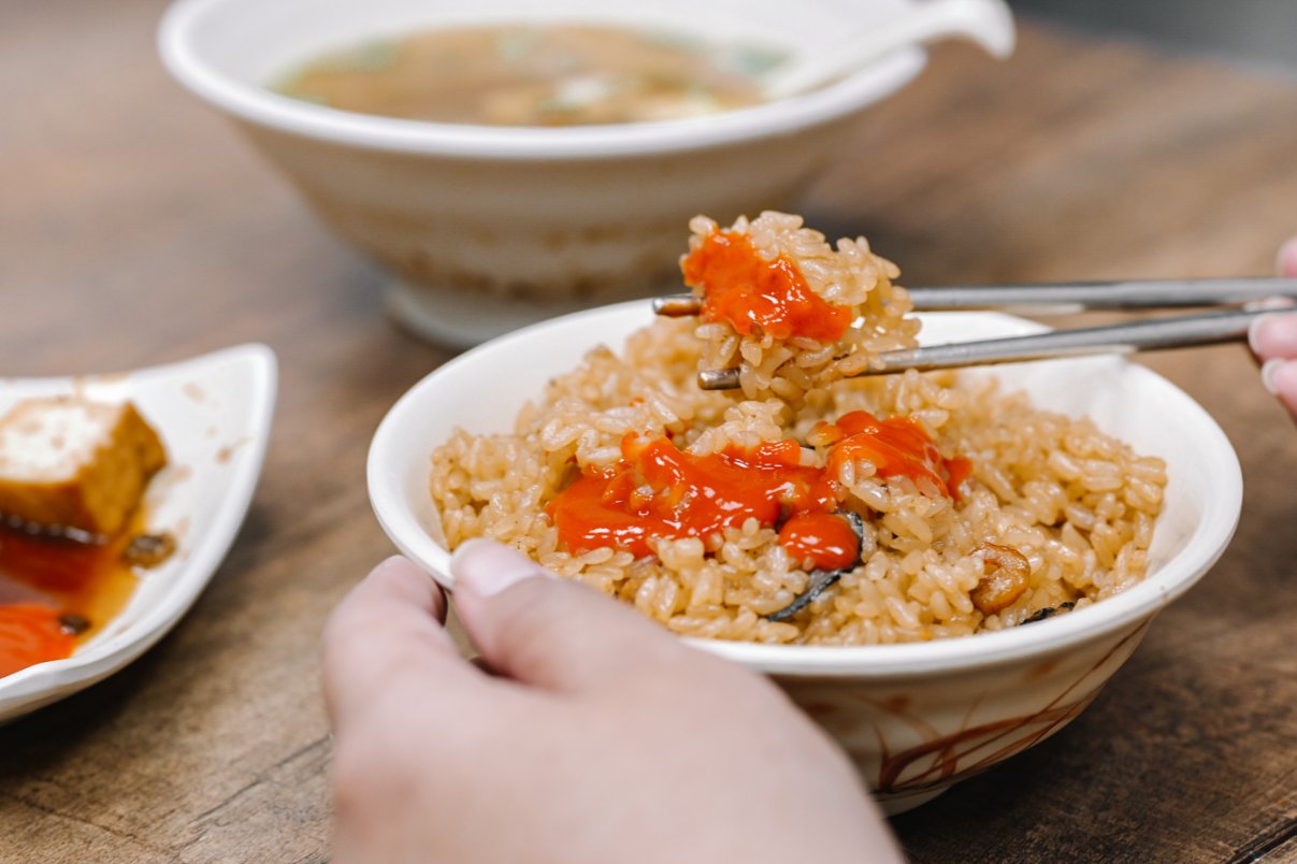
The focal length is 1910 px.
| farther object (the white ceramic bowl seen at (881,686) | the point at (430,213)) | The point at (430,213). |
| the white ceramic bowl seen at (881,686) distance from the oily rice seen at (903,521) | 3.3 centimeters. |
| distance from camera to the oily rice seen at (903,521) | 27.4 centimeters. |
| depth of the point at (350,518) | 36.9 centimeters. |
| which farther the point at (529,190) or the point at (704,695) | The point at (529,190). |
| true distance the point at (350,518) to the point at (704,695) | 15.7 centimeters. |
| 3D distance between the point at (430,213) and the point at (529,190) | 2.3 centimeters. |
